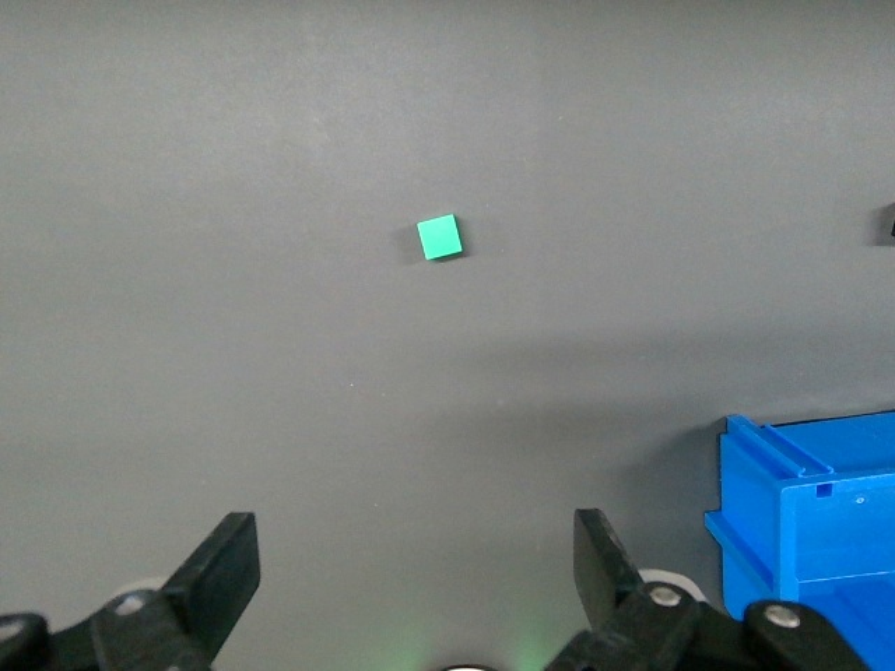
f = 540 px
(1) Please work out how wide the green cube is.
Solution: 3.6 centimetres.
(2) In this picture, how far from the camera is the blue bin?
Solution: 61.6 centimetres.
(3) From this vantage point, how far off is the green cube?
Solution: 52.0 centimetres.
